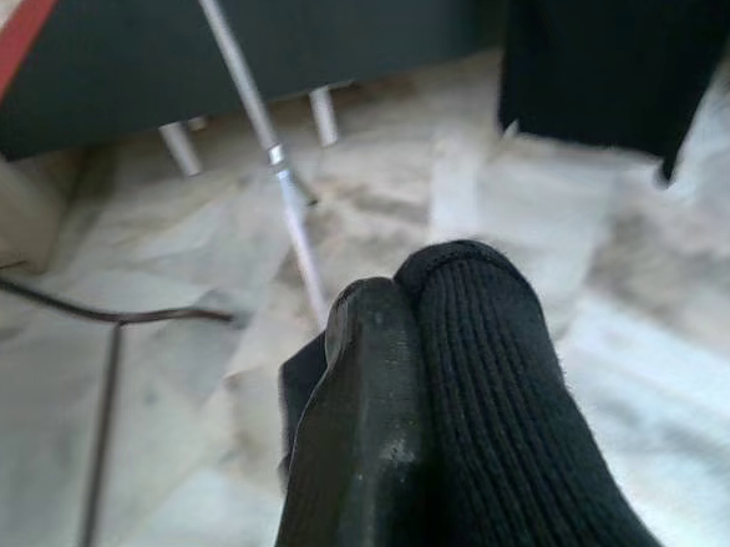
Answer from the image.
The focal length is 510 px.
Order the spot at (258, 342) and the spot at (470, 409) by distance to the camera: which is closest?
The spot at (470, 409).
Checking: how far is the spot at (497, 234) from my camera right now? No need to be exact.
110 cm.
Length of the straight line joining the spot at (464, 462) and the spot at (258, 342)? No need to be exact.
98 cm.
Between the spot at (445, 217) and the spot at (497, 234), what's the distance? No need to be exact.
13 cm.
